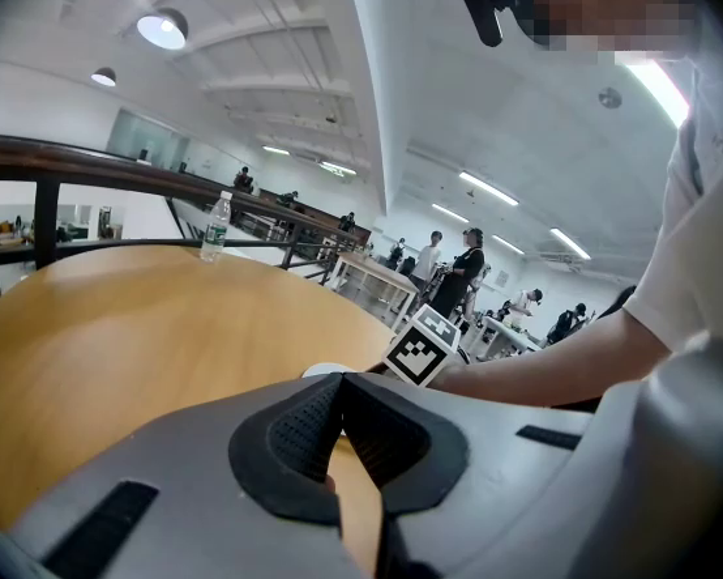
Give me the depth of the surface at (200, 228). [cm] I'd say 391.9cm.
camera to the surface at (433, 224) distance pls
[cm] Roughly 531.0cm.
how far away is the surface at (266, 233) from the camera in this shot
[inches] That's 168.5in.
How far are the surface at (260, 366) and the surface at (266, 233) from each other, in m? My estimate is 4.726m.
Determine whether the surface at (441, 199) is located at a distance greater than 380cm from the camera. yes
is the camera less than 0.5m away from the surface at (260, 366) yes
